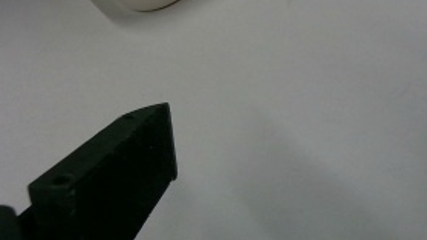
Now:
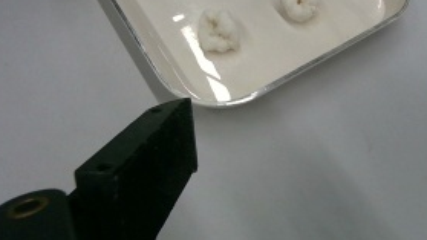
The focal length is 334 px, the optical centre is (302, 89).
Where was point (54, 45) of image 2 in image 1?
[33, 6]
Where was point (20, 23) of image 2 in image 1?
[10, 2]
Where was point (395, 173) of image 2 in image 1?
[313, 10]
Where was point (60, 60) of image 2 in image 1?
[37, 14]
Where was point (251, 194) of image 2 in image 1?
[180, 54]
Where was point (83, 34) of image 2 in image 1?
out of view
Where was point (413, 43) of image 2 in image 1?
out of view
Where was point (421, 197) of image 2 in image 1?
[340, 20]
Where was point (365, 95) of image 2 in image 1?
out of view
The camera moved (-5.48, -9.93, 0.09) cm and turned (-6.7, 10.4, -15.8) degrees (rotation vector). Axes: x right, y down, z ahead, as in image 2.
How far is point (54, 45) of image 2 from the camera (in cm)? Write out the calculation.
In image 1: (33, 6)
Lens distortion: small
Corrected for the turn = (33, 6) rotated by (6.7, -10.4, 15.8) degrees = (-55, -156)
Disparity in y = -156 - 45 = -201 px
Pixels from centre = -156 - 89 = -245 px
Depth = (focal length * move down - pixels from centre * move ahead) / disparity = (334 * (-9.93) - (-245) * 0.09) / (-201) = (-3316.62 - (-22.05)) / (-201) = -3294.57 / (-201) = 16.4 cm
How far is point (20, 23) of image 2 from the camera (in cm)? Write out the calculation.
In image 1: (10, 2)
Lens distortion: small
Corrected for the turn = (10, 2) rotated by (6.7, -10.4, 15.8) degrees = (-88, -173)
Disparity in y = -173 - 23 = -196 px
Pixels from centre = -173 - 89 = -262 px
Depth = (focal length * move down - pixels from centre * move ahead) / disparity = (334 * (-9.93) - (-262) * 0.09) / (-196) = (-3316.62 - (-23.58)) / (-196) = -3293.04 / (-196) = 16.8 cm
